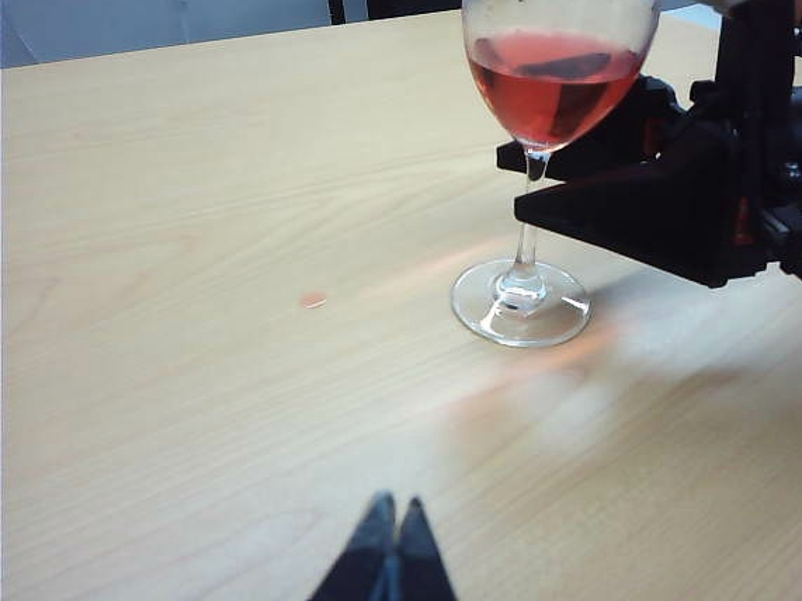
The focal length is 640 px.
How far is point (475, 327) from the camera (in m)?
0.324
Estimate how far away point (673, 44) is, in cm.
75.7
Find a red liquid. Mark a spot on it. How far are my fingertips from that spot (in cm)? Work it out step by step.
Where the fingertips would meet: pixel (399, 521), depth ~ 9.5 cm
Red liquid: pixel (548, 84), depth ~ 21.9 cm
Ahead = object depth - fingertip depth = 21.9 - 9.5 = 12.4 cm
Right of the fingertips ~ 3.9 cm
Down from the fingertips ~ -10.0 cm
Total distance = sqrt(ahead**2 + right**2 + down**2) = sqrt(12.4**2 + 3.9**2 + (-10.0)**2) = 16.4 cm
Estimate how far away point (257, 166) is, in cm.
46.0
